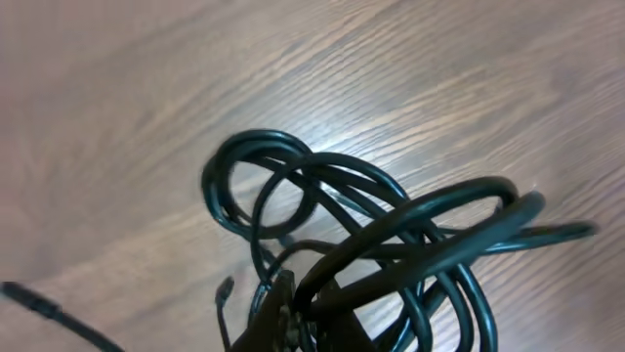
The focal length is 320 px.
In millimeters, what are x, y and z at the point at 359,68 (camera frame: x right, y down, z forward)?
(52, -120, 356)

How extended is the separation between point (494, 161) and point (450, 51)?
0.13 m

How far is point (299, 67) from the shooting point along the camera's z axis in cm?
35.7

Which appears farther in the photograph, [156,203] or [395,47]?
[395,47]

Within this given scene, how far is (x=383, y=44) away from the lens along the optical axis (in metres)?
0.36

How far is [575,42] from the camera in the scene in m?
0.36

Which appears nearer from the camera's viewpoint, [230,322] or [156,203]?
[230,322]

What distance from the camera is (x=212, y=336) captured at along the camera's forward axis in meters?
0.31

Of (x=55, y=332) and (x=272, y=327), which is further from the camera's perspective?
(x=55, y=332)

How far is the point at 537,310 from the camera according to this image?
309 millimetres

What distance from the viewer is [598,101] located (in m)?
0.35

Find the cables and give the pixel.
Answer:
[392, 243]

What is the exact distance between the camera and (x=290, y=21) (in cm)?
36.8

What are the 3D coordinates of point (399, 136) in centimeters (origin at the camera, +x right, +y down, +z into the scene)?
(9.3, -4.3, 34.2)

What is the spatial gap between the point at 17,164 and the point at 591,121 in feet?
2.06

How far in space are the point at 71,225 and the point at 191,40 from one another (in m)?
0.24

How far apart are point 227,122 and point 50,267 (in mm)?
234

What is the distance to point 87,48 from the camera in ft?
1.20
